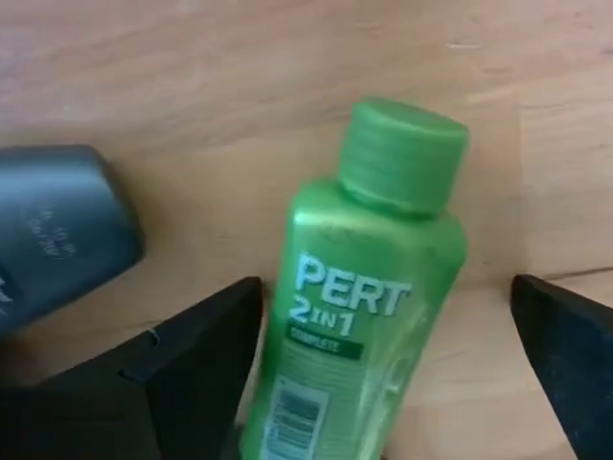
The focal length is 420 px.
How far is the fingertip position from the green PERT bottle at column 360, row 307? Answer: about 1.2 in
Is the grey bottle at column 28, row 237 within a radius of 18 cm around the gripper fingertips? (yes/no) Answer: yes
